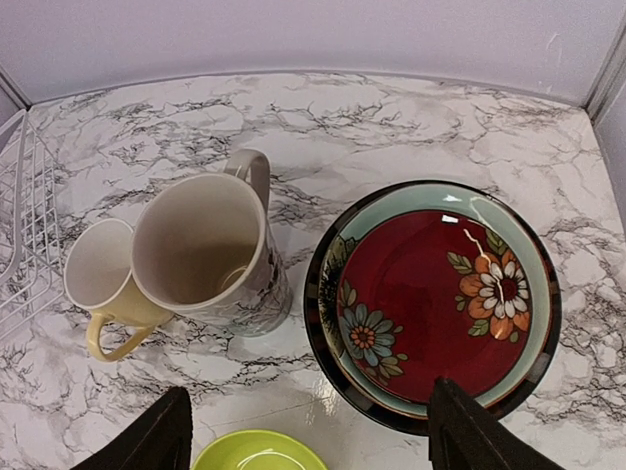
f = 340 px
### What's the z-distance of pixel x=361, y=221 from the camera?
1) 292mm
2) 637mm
1)

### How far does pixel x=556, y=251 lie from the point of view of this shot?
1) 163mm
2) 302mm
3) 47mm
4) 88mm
2)

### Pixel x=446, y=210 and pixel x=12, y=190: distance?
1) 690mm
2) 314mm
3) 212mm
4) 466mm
1)

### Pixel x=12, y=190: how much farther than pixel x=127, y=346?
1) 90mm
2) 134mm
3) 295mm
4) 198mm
4)

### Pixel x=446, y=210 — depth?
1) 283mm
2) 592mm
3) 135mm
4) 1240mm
1)

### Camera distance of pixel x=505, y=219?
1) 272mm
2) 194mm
1)

